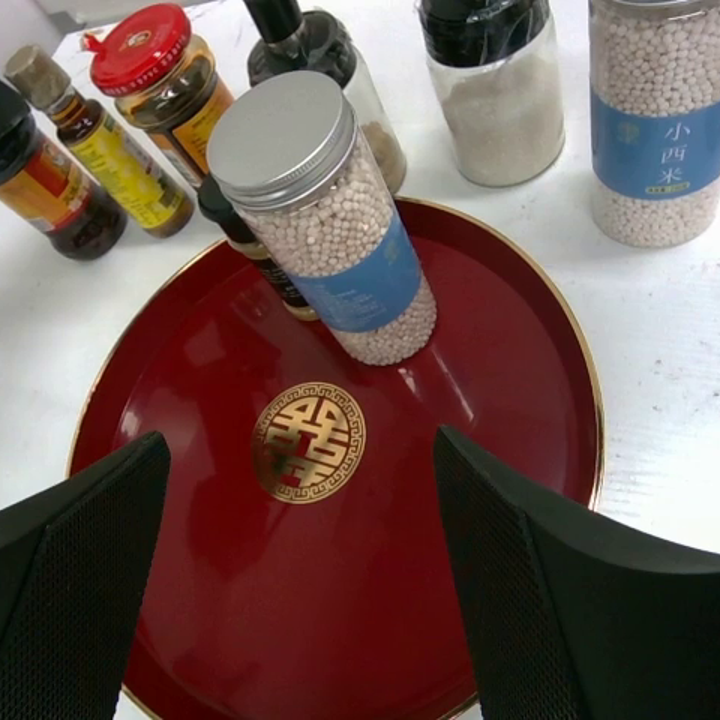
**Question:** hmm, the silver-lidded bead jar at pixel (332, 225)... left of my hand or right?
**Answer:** right

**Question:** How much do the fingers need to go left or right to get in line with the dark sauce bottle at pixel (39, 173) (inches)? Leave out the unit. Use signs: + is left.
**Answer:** 7.5

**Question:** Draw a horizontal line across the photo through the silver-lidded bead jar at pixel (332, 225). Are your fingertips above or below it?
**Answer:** below

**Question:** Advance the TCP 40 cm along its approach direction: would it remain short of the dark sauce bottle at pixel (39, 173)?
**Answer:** no

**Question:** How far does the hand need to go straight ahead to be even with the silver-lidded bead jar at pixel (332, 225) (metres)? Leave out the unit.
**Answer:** 0.108

